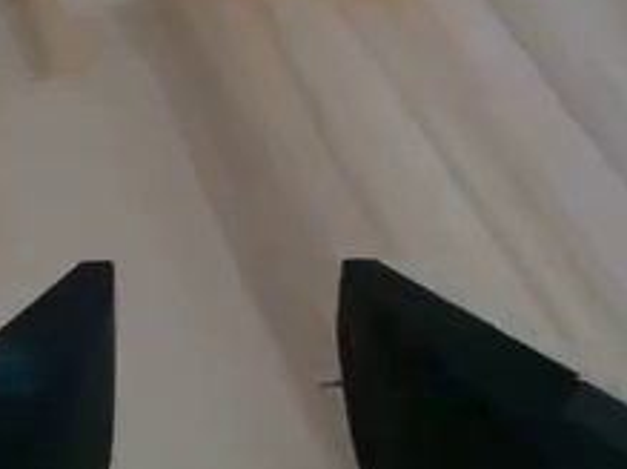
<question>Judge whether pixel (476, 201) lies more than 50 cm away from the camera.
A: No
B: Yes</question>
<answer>A</answer>
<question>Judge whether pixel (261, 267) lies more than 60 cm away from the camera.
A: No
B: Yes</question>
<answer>A</answer>
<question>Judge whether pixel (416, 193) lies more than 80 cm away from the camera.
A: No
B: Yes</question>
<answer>A</answer>
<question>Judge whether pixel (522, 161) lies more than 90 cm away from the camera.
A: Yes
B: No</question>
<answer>B</answer>
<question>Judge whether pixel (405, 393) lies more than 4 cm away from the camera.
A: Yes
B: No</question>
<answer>A</answer>
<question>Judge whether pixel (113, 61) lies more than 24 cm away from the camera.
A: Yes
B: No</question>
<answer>A</answer>
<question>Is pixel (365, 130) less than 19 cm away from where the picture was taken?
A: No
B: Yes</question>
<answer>A</answer>
